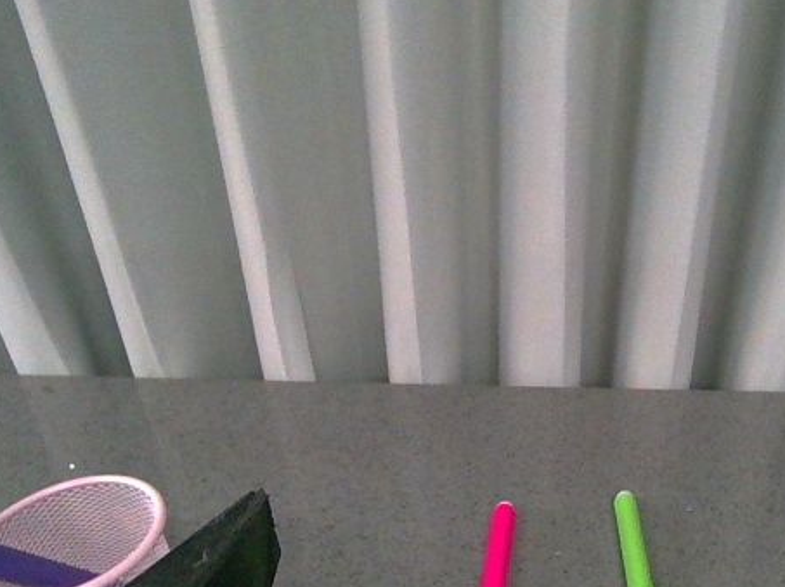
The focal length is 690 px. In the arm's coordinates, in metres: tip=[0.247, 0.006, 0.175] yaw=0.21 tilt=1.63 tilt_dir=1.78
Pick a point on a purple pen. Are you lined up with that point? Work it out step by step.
Purple pen: at (11, 563)
Where the gripper would land if lowered straight down: below the image
Error right in the image ≈ -0.228 m
Error up in the image ≈ 0.153 m
Image right, in the arm's axes = (cos(yaw), sin(yaw)) = (cos(0.21), sin(0.21)) = (0.978, 0.208)
Image up, in the arm's axes = (-sin(yaw), cos(yaw)) = (-0.208, 0.978)
Move = error right · image right + error up · image up = -0.228 · (0.978, 0.208) + 0.153 · (-0.208, 0.978) = (-0.255, 0.102) m
Target = tip + move = (0.247, 0.006) + (-0.255, 0.102) = (-0.008, 0.108) m
Length of the move = √((-0.255)² + 0.102²) = 0.275 m
Lined up (within 0.02 m)? 0.275 ≥ 0.02, so no
